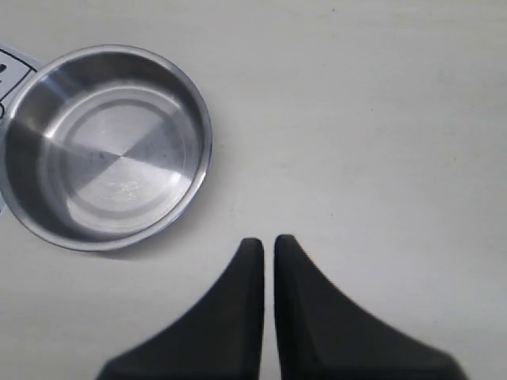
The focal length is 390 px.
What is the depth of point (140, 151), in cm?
36.9
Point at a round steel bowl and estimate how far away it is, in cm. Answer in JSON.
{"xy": [106, 132], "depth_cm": 37.4}
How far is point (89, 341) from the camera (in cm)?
33.2
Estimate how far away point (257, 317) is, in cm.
7.7
